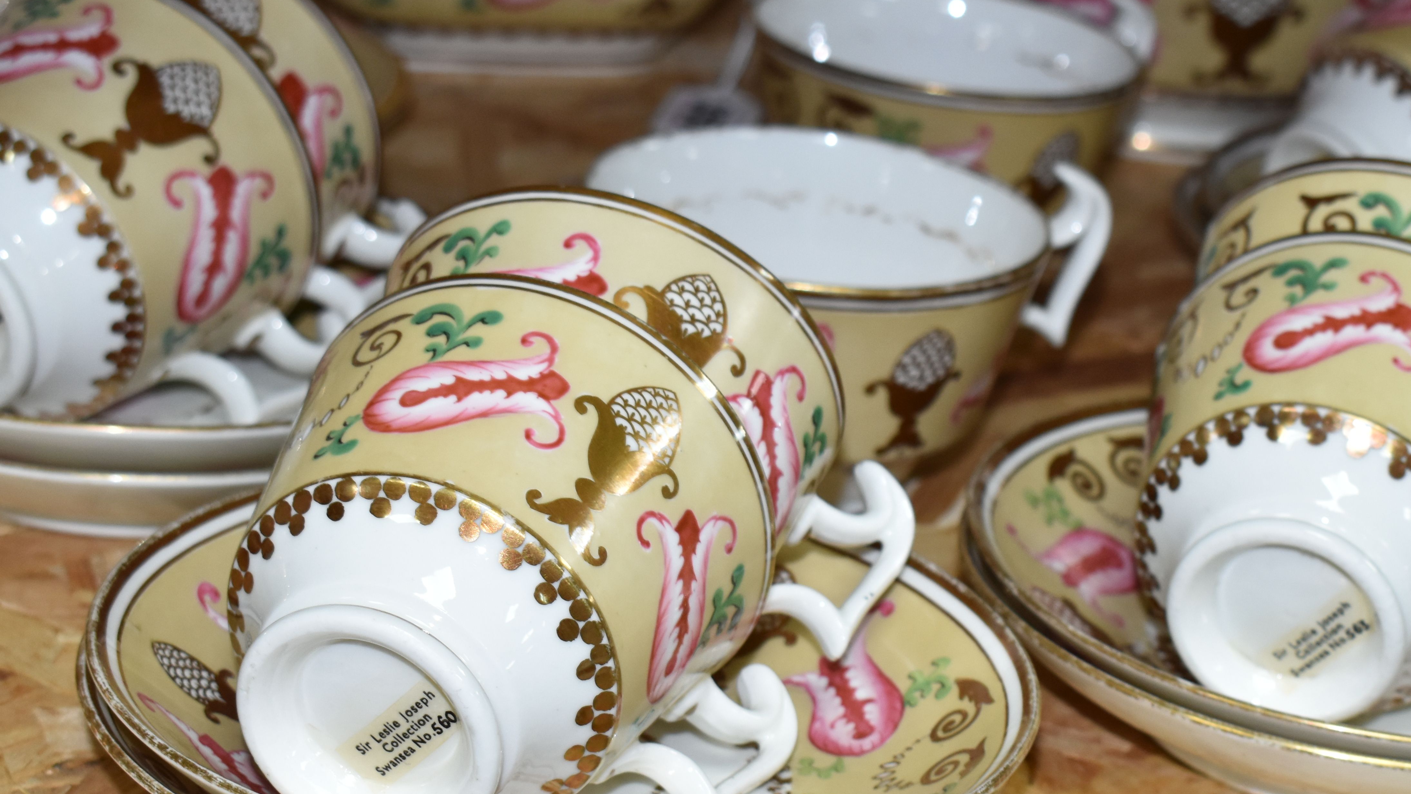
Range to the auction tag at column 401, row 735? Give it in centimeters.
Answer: About 45.1 cm.
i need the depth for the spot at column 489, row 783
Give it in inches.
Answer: Depth: 17.6 in.
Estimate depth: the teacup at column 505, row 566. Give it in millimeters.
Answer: The teacup at column 505, row 566 sits about 443 mm away.
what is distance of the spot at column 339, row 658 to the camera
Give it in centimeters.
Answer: It's 44.9 cm away.
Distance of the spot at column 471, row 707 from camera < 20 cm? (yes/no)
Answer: No.
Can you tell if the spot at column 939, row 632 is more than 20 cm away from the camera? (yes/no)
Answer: Yes.
